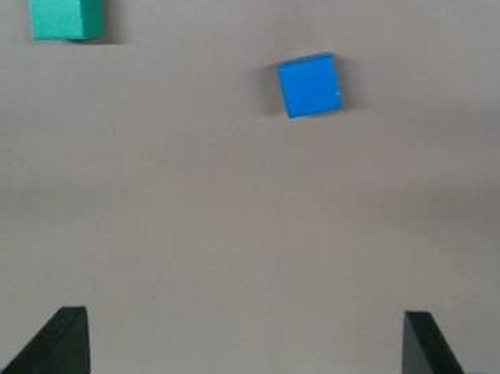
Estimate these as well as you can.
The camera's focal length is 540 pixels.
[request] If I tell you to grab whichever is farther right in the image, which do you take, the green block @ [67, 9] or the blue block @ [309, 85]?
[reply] the blue block
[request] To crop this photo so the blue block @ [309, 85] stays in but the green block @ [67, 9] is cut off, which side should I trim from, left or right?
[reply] left
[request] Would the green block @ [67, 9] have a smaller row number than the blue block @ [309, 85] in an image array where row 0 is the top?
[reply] yes
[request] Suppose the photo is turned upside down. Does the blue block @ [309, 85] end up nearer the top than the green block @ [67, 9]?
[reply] yes
